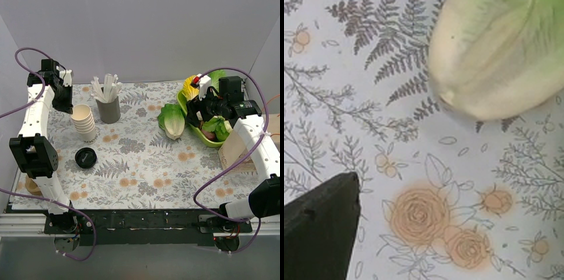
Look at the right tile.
As for pixel (545, 35) and the mat near (485, 192), the farther away is the mat near (485, 192).
The z-distance from the camera to pixel (539, 66) is 30 centimeters.
The Euclidean distance from pixel (563, 270) to the mat near (485, 192) measures 8 centimeters.
Judging by eye, pixel (324, 152) is 39 centimeters from the camera.
From the viewpoint of this photo, pixel (421, 19) is 38 centimeters away.
Straight-line distance, pixel (539, 66) to pixel (545, 35): 2 centimeters.
As the crow flies, pixel (421, 19) to pixel (324, 152) is 12 centimeters.
The camera sees pixel (547, 171) at a depth of 37 centimeters.
